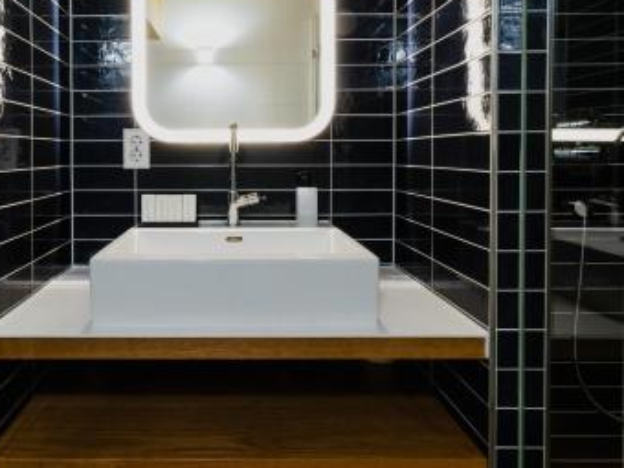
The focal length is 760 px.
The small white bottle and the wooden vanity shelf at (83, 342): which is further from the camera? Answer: the small white bottle
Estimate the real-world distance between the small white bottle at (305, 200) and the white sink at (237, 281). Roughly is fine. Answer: 2 feet
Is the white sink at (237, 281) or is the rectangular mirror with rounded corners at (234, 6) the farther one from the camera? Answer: the rectangular mirror with rounded corners
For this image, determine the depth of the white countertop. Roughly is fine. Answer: 5 feet
